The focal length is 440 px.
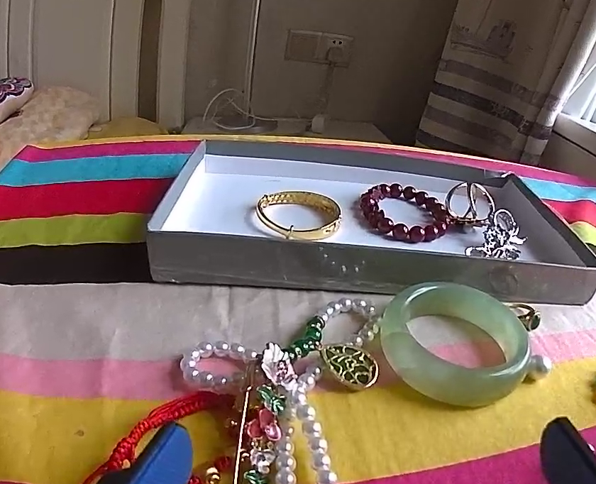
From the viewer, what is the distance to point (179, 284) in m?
0.246

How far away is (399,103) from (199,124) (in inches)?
22.48

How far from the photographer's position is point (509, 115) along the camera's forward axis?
34.12 inches

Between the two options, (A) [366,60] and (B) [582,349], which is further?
(A) [366,60]

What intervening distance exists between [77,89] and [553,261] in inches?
45.95

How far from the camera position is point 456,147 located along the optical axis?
3.042ft

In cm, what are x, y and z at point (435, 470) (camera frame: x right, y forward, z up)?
(5.3, 15.0, -9.0)

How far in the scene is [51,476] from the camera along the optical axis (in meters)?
0.134

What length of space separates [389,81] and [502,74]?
0.397 m

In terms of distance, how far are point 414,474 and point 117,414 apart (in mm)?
126

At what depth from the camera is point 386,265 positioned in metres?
0.239

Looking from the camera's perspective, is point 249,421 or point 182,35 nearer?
point 249,421

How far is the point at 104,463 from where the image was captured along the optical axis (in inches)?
5.55

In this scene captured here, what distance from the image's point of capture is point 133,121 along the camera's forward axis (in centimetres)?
105.7

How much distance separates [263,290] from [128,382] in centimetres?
9.4

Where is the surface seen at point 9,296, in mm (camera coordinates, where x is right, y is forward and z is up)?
(-178, 224, -25)

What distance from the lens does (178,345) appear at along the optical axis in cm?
20.4

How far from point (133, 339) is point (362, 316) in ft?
0.400

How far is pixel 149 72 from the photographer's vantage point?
1.072 metres

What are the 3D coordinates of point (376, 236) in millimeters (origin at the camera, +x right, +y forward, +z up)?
(56, 308, 4)

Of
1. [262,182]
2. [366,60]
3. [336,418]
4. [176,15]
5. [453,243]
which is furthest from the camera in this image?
[366,60]

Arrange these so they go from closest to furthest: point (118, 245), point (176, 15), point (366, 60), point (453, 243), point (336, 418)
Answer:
point (336, 418) → point (118, 245) → point (453, 243) → point (176, 15) → point (366, 60)

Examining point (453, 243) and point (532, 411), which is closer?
point (532, 411)
